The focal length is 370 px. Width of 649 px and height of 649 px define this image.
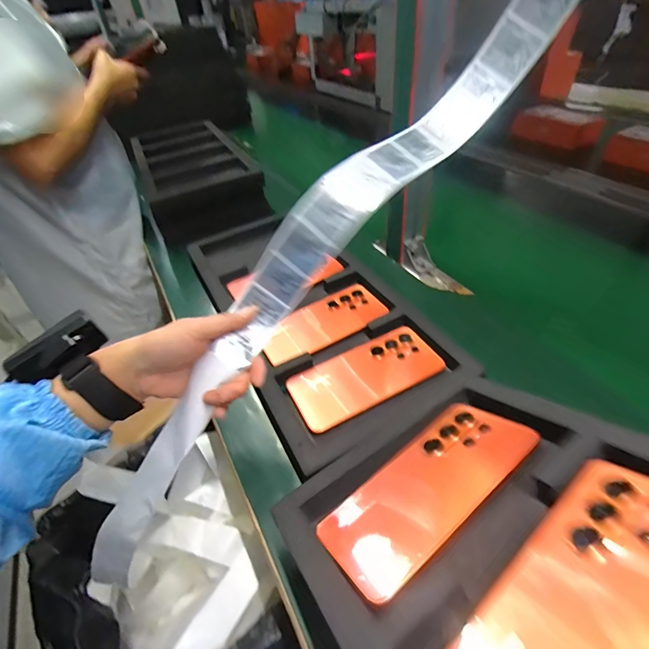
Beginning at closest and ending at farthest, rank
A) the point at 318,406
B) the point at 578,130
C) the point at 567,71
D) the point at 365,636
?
the point at 365,636
the point at 318,406
the point at 578,130
the point at 567,71

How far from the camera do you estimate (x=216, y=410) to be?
0.32 metres

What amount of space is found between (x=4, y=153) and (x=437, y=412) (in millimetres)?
604

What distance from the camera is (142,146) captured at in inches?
36.77

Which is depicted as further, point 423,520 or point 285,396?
point 285,396

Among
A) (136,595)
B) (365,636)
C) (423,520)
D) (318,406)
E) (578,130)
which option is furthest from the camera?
(578,130)

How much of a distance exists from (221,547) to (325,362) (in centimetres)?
31.6

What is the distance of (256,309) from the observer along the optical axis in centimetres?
33.3

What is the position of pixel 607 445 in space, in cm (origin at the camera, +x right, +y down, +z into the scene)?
(18.2, 7.8, 23.8)

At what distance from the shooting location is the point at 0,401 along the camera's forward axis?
259 millimetres

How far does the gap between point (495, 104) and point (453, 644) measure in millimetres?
389

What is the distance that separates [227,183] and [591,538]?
72.7 cm

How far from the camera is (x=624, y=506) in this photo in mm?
212

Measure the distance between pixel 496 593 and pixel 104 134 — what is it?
79.2 cm

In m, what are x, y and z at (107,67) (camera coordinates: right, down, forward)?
(-0.390, -0.463, 0.665)

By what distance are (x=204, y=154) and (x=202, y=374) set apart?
68.7 cm

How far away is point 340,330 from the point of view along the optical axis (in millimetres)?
489

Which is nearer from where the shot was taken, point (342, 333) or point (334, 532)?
point (334, 532)

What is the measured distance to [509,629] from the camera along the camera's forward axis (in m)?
0.18

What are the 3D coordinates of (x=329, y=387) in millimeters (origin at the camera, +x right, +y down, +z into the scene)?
(6, 71, 416)

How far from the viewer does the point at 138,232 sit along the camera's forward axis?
73.9cm

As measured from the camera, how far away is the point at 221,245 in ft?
2.22

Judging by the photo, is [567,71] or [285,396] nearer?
[285,396]
